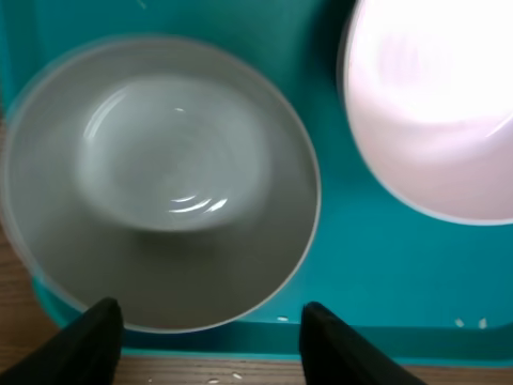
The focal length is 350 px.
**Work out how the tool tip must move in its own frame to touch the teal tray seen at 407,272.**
Right: 11.2 cm; down: 5.4 cm; forward: 8.6 cm.

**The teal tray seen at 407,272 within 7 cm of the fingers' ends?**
Nope.

